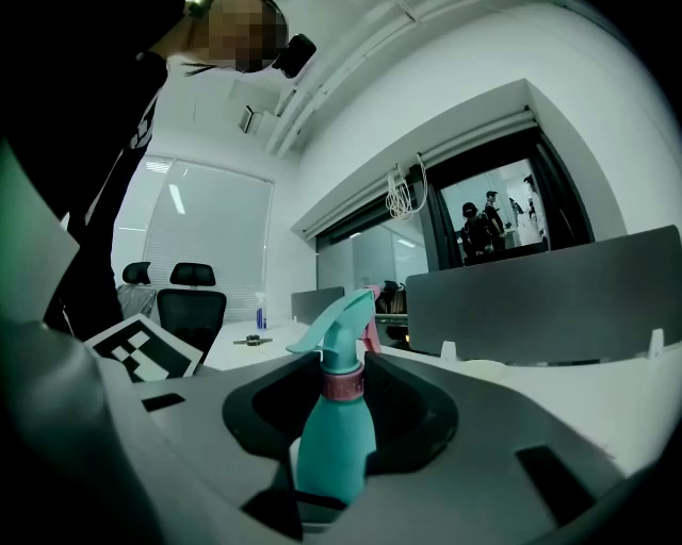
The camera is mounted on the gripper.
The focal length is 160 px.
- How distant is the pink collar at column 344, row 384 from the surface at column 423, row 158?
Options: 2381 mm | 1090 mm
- 1090 mm
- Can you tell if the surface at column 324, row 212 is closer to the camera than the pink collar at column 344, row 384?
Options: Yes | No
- No
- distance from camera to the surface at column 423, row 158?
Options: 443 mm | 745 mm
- 745 mm
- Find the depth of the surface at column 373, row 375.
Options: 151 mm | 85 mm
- 85 mm
